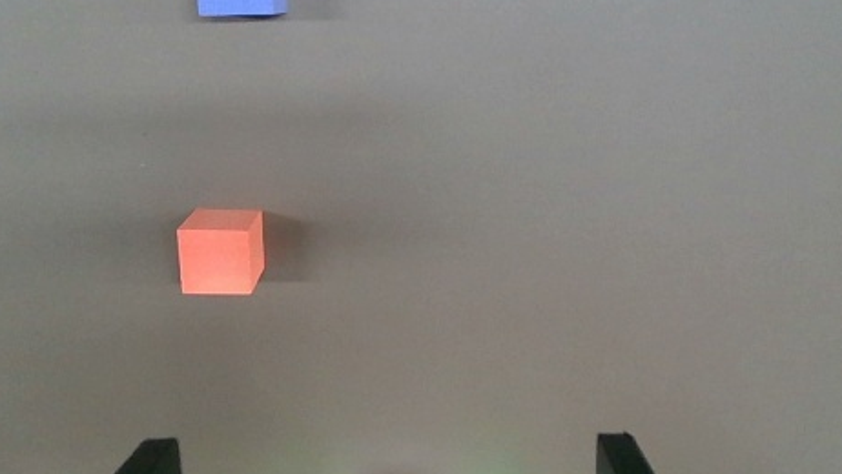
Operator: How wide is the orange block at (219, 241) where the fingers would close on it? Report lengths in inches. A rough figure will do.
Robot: Roughly 3 inches.
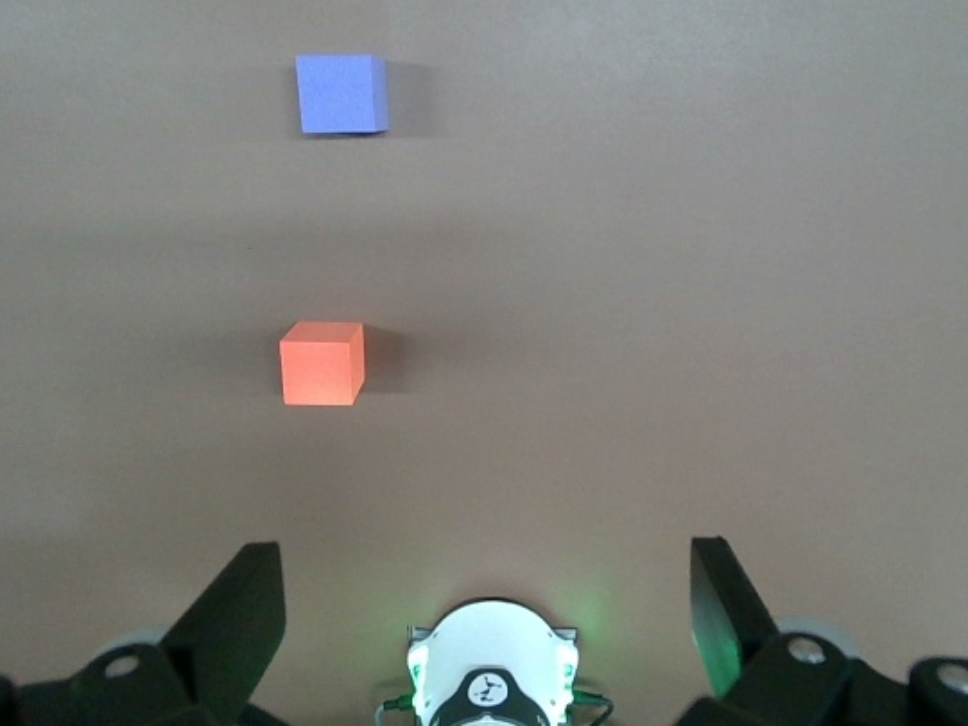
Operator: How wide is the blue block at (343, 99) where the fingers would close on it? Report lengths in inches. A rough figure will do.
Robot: Roughly 3 inches.
